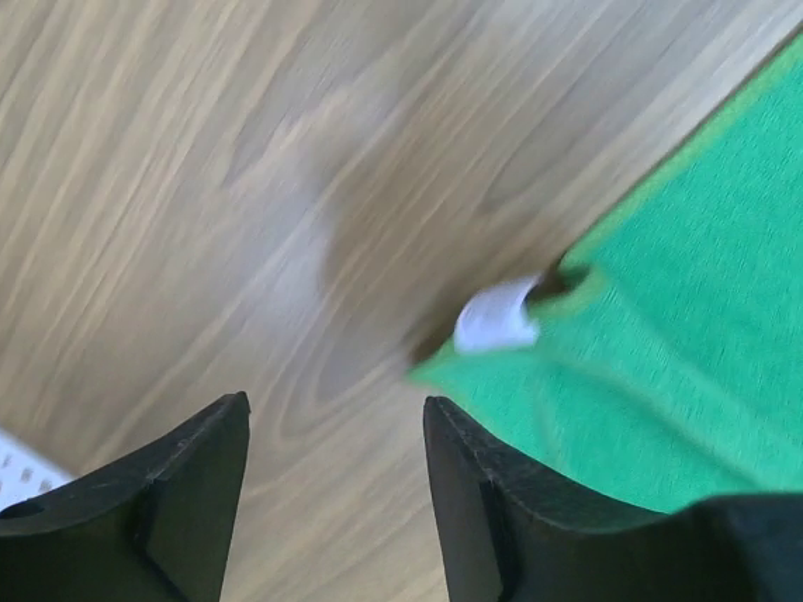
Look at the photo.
### left/right distance from the fingertips to the green towel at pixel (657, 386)
[inches] Return JSON. Positive means right.
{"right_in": 4.5}

### What's the approach-axis offset to the green towel from the fingertips, in inches? Return JSON.
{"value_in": 1.2}

